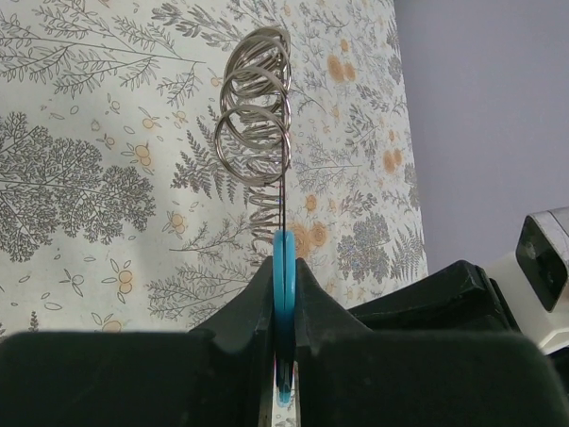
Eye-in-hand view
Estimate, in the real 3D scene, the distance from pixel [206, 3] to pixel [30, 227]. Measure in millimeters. Taking depth into account, pixel [206, 3] and pixel [30, 227] are 256 mm apart.
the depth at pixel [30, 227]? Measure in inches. Pixel [30, 227] appears at a camera distance of 8.8 in.
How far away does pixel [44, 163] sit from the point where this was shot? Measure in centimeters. The range from the camera to pixel [44, 163] is 23.4 cm.
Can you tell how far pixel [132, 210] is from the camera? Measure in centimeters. The camera is separated from pixel [132, 210] by 27.3 cm.
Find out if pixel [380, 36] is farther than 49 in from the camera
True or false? false
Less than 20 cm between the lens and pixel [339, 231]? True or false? false
